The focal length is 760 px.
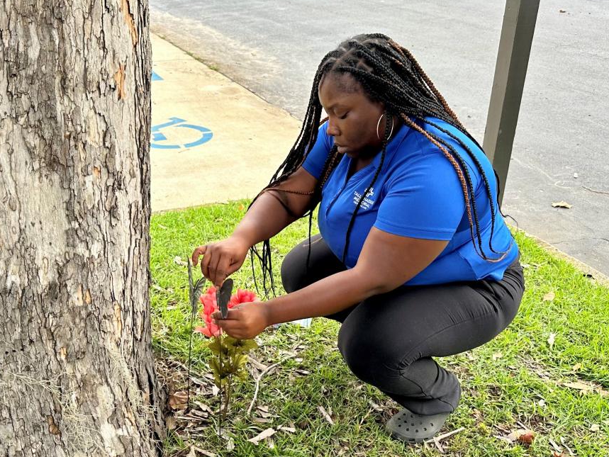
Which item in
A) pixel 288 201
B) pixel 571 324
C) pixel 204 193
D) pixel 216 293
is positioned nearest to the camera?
pixel 216 293

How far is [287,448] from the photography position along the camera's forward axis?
8.57 ft

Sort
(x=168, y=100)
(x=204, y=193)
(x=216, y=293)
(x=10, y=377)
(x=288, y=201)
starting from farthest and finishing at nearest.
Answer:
(x=168, y=100), (x=204, y=193), (x=288, y=201), (x=216, y=293), (x=10, y=377)

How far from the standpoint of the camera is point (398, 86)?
2380mm

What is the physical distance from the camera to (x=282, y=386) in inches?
116

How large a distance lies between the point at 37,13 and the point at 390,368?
1552mm

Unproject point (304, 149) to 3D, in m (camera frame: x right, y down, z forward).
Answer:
(0.00, -0.30, 2.87)

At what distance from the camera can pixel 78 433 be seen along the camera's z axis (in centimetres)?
193

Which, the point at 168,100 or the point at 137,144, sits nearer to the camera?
the point at 137,144

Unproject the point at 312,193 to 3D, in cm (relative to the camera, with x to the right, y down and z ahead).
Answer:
(3, -13, 287)

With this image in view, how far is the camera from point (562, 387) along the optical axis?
304 centimetres

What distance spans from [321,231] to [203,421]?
2.67ft

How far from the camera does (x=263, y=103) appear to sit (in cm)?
703

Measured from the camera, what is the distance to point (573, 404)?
2.92 m

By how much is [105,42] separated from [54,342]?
0.73 m

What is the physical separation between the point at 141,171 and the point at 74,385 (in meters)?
0.58

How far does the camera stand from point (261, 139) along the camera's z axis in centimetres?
604

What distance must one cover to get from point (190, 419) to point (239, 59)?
667 centimetres

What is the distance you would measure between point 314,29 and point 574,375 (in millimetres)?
7974

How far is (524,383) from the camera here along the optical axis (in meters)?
3.05

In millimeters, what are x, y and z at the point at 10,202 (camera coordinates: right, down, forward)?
(-653, -57, 1679)

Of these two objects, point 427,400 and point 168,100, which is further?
point 168,100

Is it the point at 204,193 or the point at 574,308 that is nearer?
the point at 574,308
